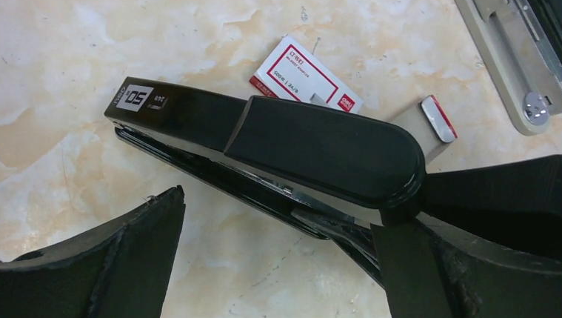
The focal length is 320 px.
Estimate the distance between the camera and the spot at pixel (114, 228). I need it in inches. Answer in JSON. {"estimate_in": 3.7}
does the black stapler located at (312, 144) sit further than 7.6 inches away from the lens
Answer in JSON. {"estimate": false}
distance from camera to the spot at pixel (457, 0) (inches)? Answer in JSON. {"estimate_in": 10.3}
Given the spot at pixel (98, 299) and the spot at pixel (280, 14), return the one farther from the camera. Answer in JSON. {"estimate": "spot at pixel (280, 14)"}
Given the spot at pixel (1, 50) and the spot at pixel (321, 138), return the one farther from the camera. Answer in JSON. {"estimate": "spot at pixel (1, 50)"}
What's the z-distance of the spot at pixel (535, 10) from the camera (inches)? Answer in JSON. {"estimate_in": 11.2}
